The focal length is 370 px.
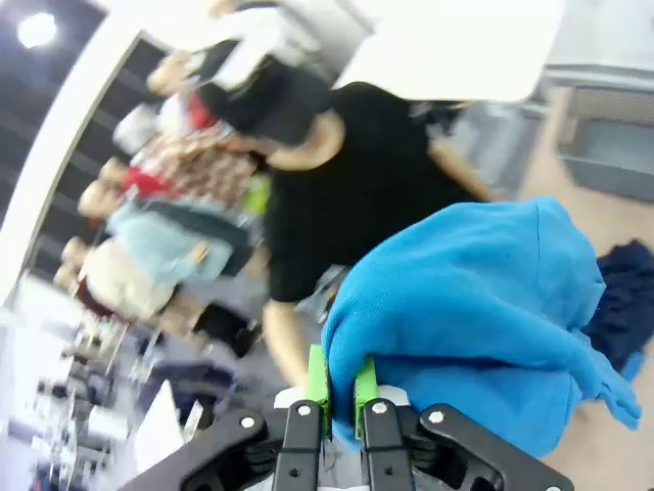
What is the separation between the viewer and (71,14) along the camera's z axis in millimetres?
2697

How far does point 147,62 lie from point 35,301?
133.74 inches

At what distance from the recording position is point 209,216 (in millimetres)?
1959

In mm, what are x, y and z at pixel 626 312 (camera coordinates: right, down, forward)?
(536, 118, 502)

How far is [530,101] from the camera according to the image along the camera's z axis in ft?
6.479

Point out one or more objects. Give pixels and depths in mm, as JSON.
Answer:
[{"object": "person", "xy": [358, 193], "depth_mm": 734}]

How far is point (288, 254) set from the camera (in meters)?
0.744

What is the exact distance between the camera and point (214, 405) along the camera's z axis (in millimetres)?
2467

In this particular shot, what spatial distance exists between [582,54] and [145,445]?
3506 mm

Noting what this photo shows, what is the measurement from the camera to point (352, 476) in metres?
1.767

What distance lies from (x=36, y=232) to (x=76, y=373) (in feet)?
7.986

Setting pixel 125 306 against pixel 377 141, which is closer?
pixel 377 141

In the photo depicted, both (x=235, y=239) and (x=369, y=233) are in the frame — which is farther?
(x=235, y=239)

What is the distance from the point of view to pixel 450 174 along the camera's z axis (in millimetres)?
836

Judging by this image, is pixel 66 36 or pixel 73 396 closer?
pixel 66 36

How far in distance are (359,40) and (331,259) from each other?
9.343 feet

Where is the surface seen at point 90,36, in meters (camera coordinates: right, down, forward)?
(-2.564, -2.269, 2.935)

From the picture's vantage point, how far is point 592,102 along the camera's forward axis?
0.685m
